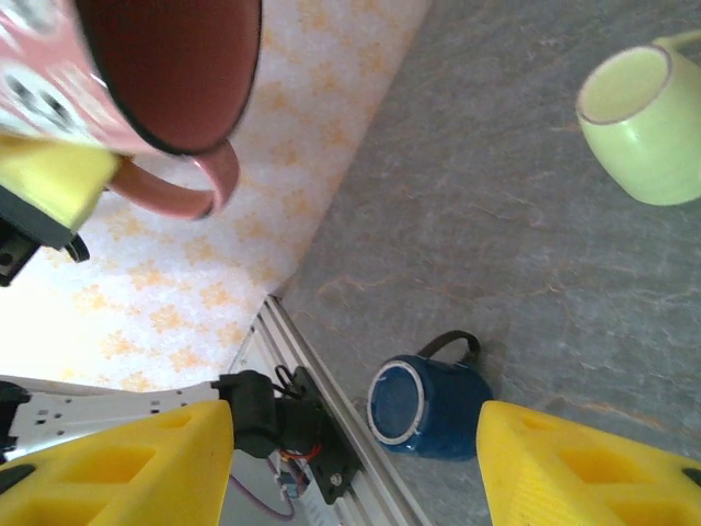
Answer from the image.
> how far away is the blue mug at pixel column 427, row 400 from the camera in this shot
Looks like 34.6 cm.
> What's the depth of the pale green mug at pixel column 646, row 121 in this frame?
26.3 cm from the camera.
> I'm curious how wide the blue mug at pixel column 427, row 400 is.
Roughly 10.8 cm.
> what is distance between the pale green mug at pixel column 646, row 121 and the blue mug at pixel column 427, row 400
The distance is about 24.8 cm.
